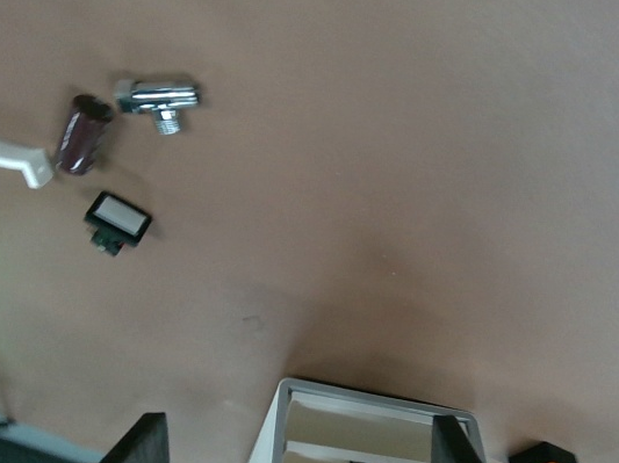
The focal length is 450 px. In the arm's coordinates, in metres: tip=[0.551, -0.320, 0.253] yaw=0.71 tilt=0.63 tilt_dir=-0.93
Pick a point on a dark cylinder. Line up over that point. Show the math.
Dark cylinder: pixel (90, 116)
Spot straight below the gripper: (329, 137)
Gap right in the image ≈ -0.178 m
Gap up in the image ≈ 0.026 m
Image right, in the arm's axes = (cos(yaw), sin(yaw)) = (cos(0.71), sin(0.71)) = (0.758, 0.652)
Image up, in the arm's axes = (-sin(yaw), cos(yaw)) = (-0.652, 0.758)
Move = gap right × image right + gap up × image up = -0.178 × (0.758, 0.652) + 0.026 × (-0.652, 0.758) = (-0.152, -0.096) m
Goal = tip + move = (0.551, -0.320) + (-0.152, -0.096) = (0.399, -0.416) m
Distance to move = √((-0.152)² + (-0.096)²) = 0.180 m
Already lined up (within 0.02 m)? 0.180 ≥ 0.02, so no
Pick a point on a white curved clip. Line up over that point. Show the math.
White curved clip: pixel (0, 153)
Spot straight below the gripper: (329, 137)
Gap right in the image ≈ -0.272 m
Gap up in the image ≈ -0.009 m
Image right, in the arm's axes = (cos(yaw), sin(yaw)) = (cos(0.71), sin(0.71)) = (0.758, 0.652)
Image up, in the arm's axes = (-sin(yaw), cos(yaw)) = (-0.652, 0.758)
Move = gap right × image right + gap up × image up = -0.272 × (0.758, 0.652) + (-0.009) × (-0.652, 0.758) = (-0.200, -0.184) m
Goal = tip + move = (0.551, -0.320) + (-0.200, -0.184) = (0.351, -0.504) m
Distance to move = √((-0.200)² + (-0.184)²) = 0.272 m
Already lined up (within 0.02 m)? 0.272 ≥ 0.02, so no
